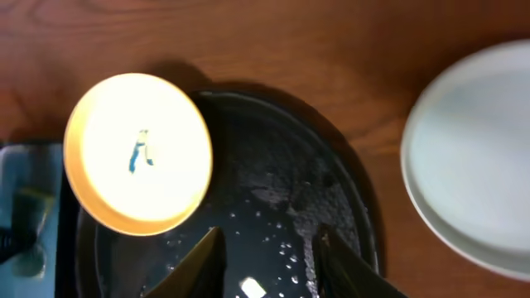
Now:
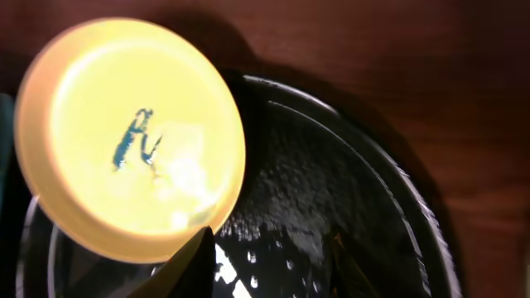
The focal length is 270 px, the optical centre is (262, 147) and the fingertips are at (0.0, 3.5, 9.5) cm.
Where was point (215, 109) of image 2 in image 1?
[186, 118]
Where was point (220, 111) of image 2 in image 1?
[189, 118]
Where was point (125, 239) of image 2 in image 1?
[146, 225]
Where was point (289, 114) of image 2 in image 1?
[237, 113]
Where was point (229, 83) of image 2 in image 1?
[195, 100]
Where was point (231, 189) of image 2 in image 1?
[206, 174]
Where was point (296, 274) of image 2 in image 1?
[264, 219]
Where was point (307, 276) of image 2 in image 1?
[271, 220]
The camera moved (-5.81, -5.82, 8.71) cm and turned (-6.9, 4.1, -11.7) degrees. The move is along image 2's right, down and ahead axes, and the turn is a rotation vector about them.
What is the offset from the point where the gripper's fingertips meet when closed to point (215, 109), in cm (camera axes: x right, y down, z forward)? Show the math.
In image 1: (186, 118)
Lens distortion: small
Corrected for the turn = (186, 118) rotated by (6.9, -4.1, 11.7) degrees = (174, 66)
Disparity in y = 66 − 109 = -43 px
Pixels from centre = 66 − 147 = -81 px
Depth = (focal length × move down − pixels from centre × move ahead) / disparity = (270 × (-5.82) − (-81) × 8.71) / (-43) = (-1571.4 − (-705.51)) / (-43) = -865.89 / (-43) = 20.1 cm
Right of the camera = (x − centre x) × depth / focal length = (215 − 262) × 20.1 / 270 = -3.5 cm
Down from the camera = (y − centre y) × depth / focal length = (109 − 147) × 20.1 / 270 = -2.8 cm
Offset = (right, down, depth) − fingertips = (-3.5, -2.8, 20.1) − (0.0, 3.5, 9.5) = (-3.5, -6.3, 10.6) cm
Between the fingers? no
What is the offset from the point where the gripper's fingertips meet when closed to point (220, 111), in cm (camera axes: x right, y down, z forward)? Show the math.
In image 1: (189, 118)
Lens distortion: small
Corrected for the turn = (189, 118) rotated by (6.9, -4.1, 11.7) degrees = (177, 67)
Disparity in y = 67 − 111 = -44 px
Pixels from centre = 67 − 147 = -80 px
Depth = (focal length × move down − pixels from centre × move ahead) / disparity = (270 × (-5.82) − (-80) × 8.71) / (-44) = (-1571.4 − (-696.8)) / (-44) = -874.6 / (-44) = 19.9 cm
Right of the camera = (x − centre x) × depth / focal length = (220 − 262) × 19.9 / 270 = -3.1 cm
Down from the camera = (y − centre y) × depth / focal length = (111 − 147) × 19.9 / 270 = -2.7 cm
Offset = (right, down, depth) − fingertips = (-3.1, -2.7, 19.9) − (0.0, 3.5, 9.5) = (-3.1, -6.2, 10.4) cm
Between the fingers? no
